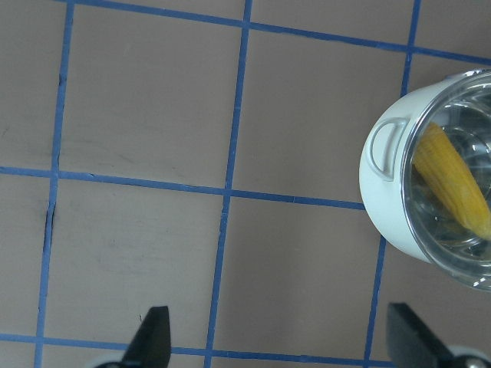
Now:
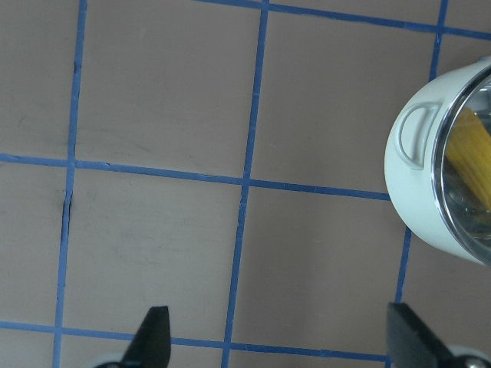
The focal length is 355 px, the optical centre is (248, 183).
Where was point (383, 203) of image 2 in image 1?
[358, 212]
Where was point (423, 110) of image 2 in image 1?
[392, 125]
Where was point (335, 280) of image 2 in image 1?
[314, 287]
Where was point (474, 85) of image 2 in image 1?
[438, 102]
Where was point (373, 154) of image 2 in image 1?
[348, 165]
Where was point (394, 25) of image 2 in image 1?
[367, 44]
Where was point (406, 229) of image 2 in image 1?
[380, 237]
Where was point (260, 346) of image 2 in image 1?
[241, 352]
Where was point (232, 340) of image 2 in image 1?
[214, 347]
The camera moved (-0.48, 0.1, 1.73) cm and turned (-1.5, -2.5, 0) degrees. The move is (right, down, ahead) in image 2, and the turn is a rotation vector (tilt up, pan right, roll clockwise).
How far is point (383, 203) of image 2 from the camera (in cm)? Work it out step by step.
Match in image 1: (358, 212)
Lens distortion: small
Without the rotation = (358, 212) rotated by (1.5, 2.5, 0) degrees = (375, 203)
Disparity in x = 375 - 383 = -8 px, too small to triangulate
Estimated depth ≈ 50.4 cm
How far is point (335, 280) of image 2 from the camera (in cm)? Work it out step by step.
Match in image 1: (314, 287)
Lens distortion: small
Without the rotation = (314, 287) rotated by (1.5, 2.5, 0) degrees = (330, 278)
Disparity in x = 330 - 335 = -5 px, too small to triangulate
Estimated depth ≈ 51.0 cm
